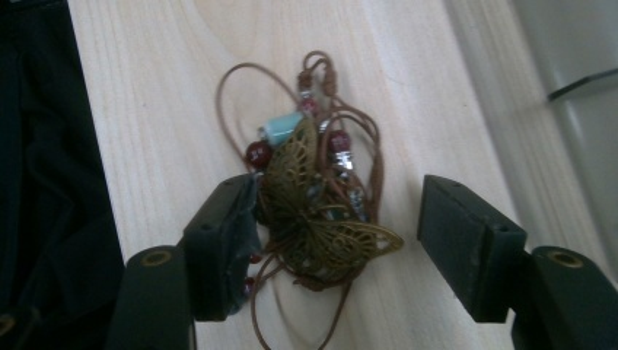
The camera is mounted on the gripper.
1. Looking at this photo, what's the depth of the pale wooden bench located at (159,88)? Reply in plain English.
Looking through the camera, the pale wooden bench located at (159,88) is about 11.9cm away.
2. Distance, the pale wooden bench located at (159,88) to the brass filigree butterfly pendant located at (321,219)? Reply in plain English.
A straight line from the pale wooden bench located at (159,88) to the brass filigree butterfly pendant located at (321,219) would be 7.9cm long.
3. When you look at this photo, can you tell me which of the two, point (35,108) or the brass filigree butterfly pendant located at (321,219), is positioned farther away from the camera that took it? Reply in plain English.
Comparing the brass filigree butterfly pendant located at (321,219) and point (35,108), the more distant object is point (35,108).
